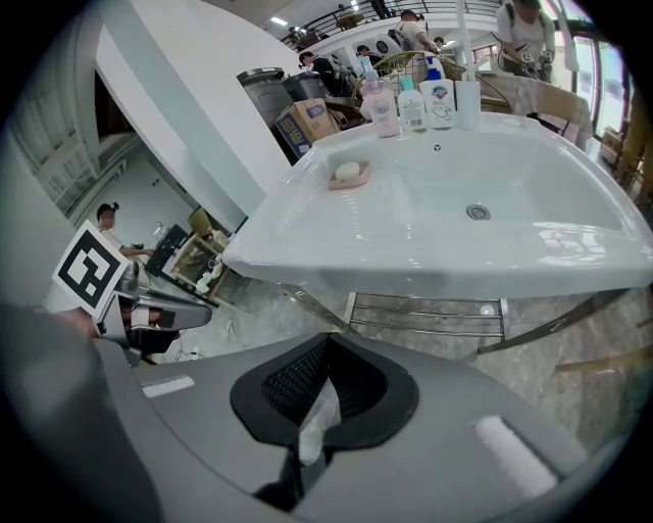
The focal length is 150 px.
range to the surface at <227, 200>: 125.4 cm
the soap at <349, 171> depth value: 31.5 cm
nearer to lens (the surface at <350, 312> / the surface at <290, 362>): the surface at <290, 362>
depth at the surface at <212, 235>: 129.1 cm
